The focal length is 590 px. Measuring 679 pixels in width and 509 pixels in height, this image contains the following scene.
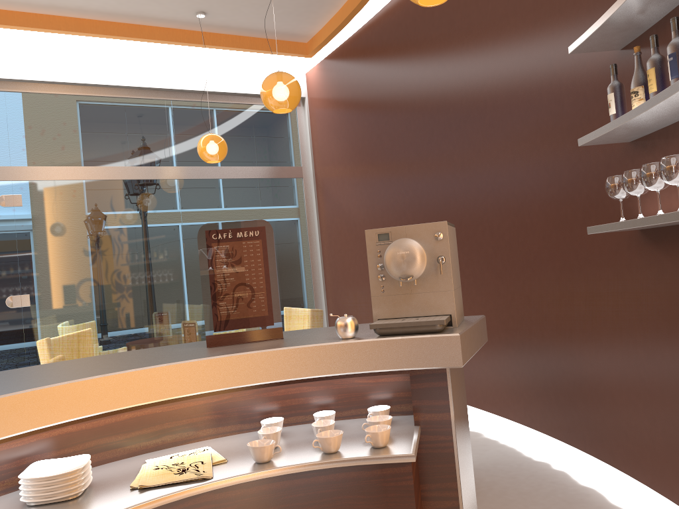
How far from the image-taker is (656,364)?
276cm

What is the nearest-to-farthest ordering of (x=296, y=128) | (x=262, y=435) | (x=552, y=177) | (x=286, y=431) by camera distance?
(x=262, y=435) < (x=286, y=431) < (x=552, y=177) < (x=296, y=128)

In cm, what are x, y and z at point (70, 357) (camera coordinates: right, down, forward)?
(-222, 85, 487)

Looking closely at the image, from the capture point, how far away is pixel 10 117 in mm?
5875

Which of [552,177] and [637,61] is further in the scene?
[552,177]

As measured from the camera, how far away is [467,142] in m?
4.58

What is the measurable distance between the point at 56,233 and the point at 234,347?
4.87 m

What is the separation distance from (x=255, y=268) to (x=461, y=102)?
3134 mm

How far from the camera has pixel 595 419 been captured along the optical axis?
11.0ft

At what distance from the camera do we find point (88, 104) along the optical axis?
623cm

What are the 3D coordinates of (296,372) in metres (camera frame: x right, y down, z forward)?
(-0.13, 0.36, 1.76)

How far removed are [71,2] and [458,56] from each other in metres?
3.59

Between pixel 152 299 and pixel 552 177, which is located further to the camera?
pixel 152 299

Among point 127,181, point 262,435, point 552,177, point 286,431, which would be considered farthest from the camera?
point 127,181

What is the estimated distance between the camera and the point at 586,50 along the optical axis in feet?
9.13

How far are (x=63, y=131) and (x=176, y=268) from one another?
72.0 inches

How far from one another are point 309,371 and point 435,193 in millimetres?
3556

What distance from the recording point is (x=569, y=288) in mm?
3499

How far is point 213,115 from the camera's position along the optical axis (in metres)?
6.85

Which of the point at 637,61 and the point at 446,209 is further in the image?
the point at 446,209

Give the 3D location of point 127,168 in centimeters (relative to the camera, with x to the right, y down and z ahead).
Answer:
(-229, -94, 636)

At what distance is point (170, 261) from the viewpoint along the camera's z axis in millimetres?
6514

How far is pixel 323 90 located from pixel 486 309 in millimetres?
3642
